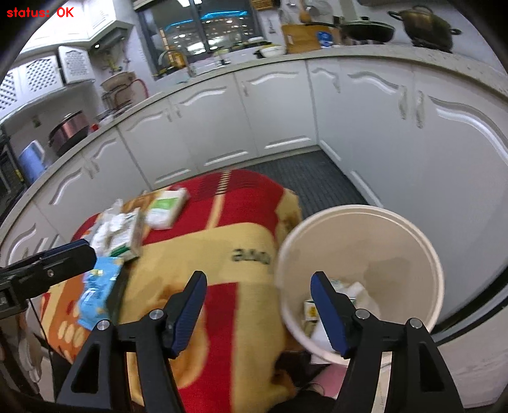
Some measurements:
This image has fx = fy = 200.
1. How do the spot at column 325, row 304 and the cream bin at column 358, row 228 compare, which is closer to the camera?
the spot at column 325, row 304
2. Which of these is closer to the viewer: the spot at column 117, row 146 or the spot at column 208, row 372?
the spot at column 208, row 372
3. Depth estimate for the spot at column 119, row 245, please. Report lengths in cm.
24.8 centimetres
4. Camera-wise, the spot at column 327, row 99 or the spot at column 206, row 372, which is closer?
the spot at column 206, row 372
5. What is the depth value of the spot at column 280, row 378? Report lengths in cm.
17.4 centimetres
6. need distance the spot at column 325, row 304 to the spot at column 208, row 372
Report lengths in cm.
13.1 centimetres
